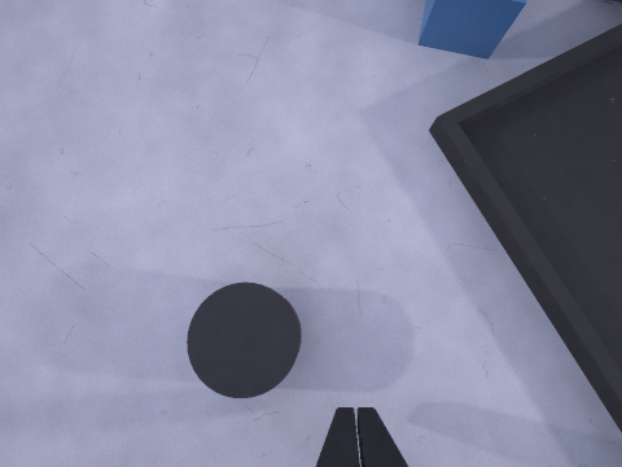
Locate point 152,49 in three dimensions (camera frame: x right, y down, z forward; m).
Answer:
(-0.076, -0.088, 0.191)

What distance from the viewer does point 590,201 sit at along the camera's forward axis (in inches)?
6.74

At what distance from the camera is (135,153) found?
0.590 ft

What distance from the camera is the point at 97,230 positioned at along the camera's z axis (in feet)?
0.566

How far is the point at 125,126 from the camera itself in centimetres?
18.3

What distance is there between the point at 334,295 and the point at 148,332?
79 millimetres

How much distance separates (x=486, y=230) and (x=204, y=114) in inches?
5.47

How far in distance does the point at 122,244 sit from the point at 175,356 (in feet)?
0.174

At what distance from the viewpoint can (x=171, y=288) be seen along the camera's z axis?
16.7 centimetres

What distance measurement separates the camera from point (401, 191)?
17.6cm

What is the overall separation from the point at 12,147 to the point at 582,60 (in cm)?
26.3

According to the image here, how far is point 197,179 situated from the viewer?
17.7 cm

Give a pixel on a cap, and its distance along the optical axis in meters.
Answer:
[244, 340], 0.141 meters

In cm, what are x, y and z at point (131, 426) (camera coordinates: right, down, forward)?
(-7.0, 7.6, 15.6)

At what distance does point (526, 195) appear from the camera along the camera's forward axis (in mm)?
172
